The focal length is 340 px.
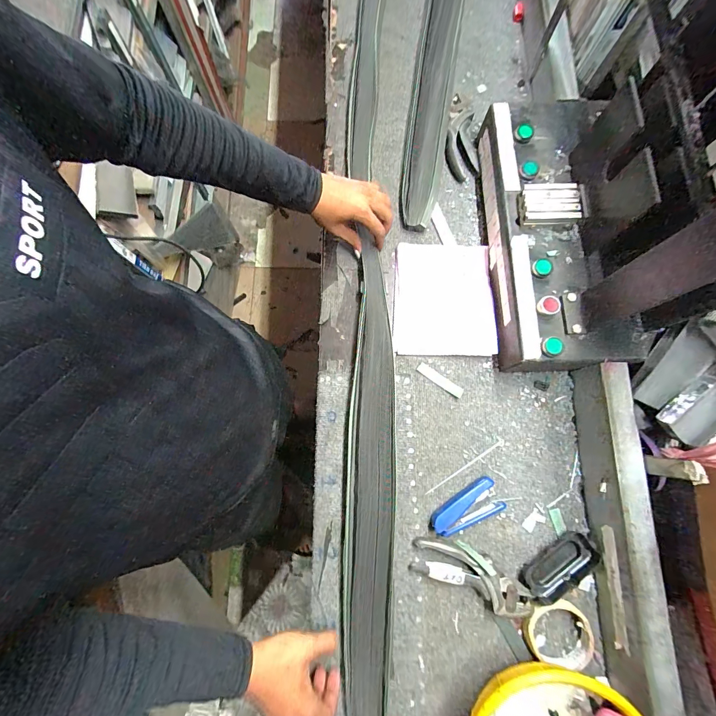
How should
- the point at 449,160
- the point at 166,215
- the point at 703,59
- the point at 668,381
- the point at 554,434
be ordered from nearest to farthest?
the point at 703,59 < the point at 668,381 < the point at 554,434 < the point at 449,160 < the point at 166,215

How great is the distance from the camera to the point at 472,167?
0.630 m

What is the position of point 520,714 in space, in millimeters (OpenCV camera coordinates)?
(208, 456, 438)

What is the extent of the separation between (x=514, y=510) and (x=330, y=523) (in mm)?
283

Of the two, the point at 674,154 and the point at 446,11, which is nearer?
the point at 674,154

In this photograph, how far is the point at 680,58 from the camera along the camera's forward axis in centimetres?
39.5

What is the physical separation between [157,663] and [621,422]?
630mm

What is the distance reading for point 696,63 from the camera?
37.4cm

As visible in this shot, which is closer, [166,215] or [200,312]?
[200,312]

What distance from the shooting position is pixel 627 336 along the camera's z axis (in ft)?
1.576

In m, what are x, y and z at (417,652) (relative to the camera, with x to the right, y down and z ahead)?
(0.085, 0.422, 0.490)

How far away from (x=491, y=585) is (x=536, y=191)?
1.903ft

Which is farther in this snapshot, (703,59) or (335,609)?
(335,609)

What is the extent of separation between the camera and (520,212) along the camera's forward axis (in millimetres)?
530

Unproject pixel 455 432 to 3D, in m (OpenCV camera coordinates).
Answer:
(0.157, 0.120, 0.554)

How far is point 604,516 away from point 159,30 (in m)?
1.413

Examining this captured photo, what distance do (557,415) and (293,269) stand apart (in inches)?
49.70

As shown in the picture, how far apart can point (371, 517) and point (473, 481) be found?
0.552ft

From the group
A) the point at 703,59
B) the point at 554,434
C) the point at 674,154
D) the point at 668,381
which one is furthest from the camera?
the point at 554,434

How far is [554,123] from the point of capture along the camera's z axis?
569 mm

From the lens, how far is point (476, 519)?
51.5cm

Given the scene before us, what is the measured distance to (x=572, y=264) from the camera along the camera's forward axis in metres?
0.515

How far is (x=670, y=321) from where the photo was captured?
0.448 metres
